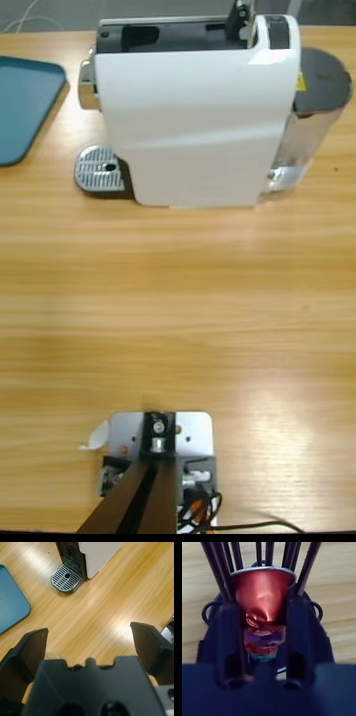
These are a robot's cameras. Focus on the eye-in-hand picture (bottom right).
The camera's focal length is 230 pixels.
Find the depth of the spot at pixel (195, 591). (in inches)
Maybe 9.6 in.

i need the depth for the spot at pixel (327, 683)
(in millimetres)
I'd say 56 mm.

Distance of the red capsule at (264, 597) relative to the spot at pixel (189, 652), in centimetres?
About 15.5 cm.

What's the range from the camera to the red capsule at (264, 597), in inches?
It's about 3.9 in away.

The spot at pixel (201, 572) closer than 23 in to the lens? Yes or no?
Yes

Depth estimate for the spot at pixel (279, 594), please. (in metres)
I'd say 0.100 m.

